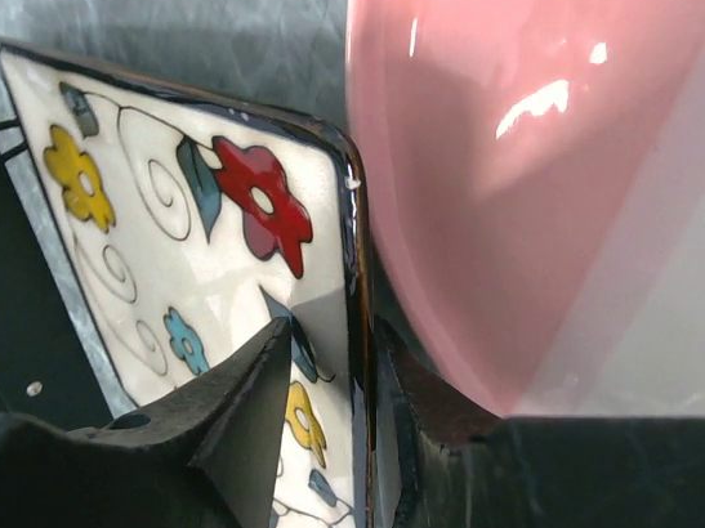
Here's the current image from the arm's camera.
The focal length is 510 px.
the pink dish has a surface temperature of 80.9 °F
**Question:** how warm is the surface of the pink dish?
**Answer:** the pink dish's surface is at 80.9 °F.

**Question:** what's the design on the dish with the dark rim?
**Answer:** colorful flowers, leaves and swirls

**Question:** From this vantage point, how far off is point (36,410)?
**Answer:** approximately 29.8 centimeters

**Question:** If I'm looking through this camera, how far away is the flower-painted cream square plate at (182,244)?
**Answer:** approximately 17.7 centimeters

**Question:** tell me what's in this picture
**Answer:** a gripper is at the dark rim of a cream square plate painted with flowers, next to a glossy pink dish on a grey surface.

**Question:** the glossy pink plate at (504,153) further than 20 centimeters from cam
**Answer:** no

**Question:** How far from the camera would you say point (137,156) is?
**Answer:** approximately 16.8 centimeters

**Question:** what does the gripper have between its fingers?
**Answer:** the edge of the square plate

